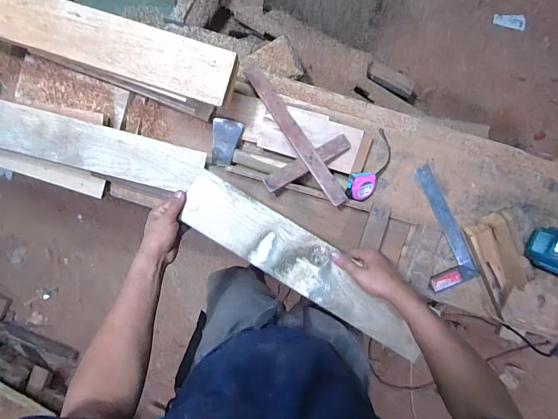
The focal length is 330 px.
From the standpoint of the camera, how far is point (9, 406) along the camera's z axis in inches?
50.95

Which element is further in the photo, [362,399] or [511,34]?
[511,34]

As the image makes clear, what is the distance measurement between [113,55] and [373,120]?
0.598m

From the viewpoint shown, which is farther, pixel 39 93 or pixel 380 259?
pixel 39 93

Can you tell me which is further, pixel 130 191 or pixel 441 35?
pixel 441 35

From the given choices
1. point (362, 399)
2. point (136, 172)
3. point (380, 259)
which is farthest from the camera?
point (136, 172)

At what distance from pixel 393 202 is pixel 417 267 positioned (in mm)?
169

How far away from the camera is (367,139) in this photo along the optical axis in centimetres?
78.5

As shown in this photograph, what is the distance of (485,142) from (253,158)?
0.567 m

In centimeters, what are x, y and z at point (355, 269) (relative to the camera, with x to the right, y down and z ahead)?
(13.8, 10.8, 60.1)

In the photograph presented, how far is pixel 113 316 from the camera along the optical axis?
0.504 metres

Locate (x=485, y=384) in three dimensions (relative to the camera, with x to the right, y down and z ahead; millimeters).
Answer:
(304, 258, 487)

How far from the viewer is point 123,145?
2.474 feet

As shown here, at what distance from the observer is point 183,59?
2.138 ft

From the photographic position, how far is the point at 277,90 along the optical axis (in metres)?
0.839

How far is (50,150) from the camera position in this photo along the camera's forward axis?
0.759m

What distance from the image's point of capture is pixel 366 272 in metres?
0.593

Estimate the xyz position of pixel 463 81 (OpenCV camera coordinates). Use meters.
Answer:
(0.888, -0.615, 1.594)

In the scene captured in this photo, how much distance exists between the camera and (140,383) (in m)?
0.483

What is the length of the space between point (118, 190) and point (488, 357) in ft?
5.719

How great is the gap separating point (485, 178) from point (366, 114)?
0.328 metres

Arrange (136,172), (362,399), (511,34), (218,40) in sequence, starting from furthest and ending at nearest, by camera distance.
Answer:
1. (511,34)
2. (218,40)
3. (136,172)
4. (362,399)

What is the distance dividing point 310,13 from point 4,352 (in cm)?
213.9
